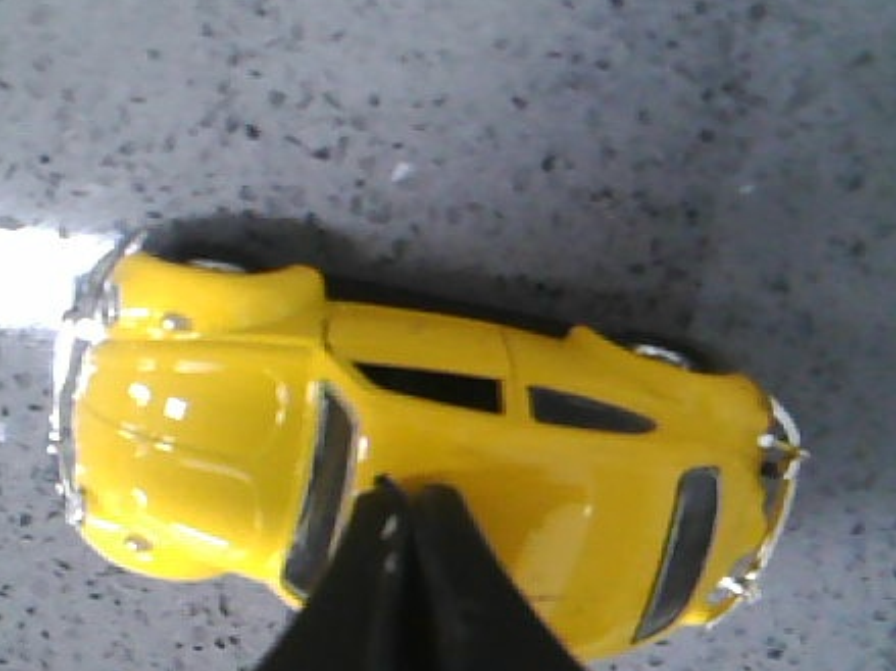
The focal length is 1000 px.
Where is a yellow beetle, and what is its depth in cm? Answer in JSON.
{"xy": [233, 402], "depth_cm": 13.0}
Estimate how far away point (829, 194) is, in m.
0.159
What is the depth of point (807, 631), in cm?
17.7
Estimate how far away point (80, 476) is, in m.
0.134
